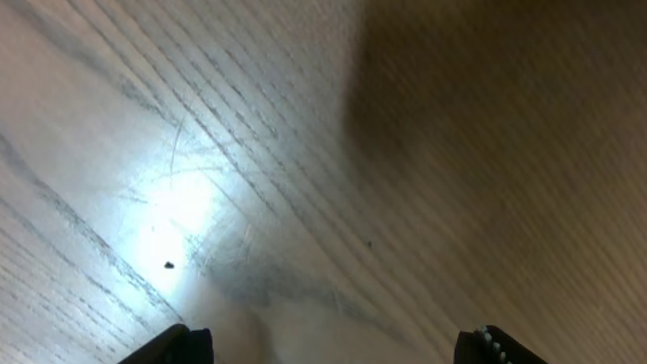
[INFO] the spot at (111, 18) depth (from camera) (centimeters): 17
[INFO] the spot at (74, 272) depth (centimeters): 20
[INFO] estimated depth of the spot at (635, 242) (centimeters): 20
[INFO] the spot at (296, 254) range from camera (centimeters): 20
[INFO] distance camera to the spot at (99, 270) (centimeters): 20
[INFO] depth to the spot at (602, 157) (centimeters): 18
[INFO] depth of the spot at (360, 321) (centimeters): 21
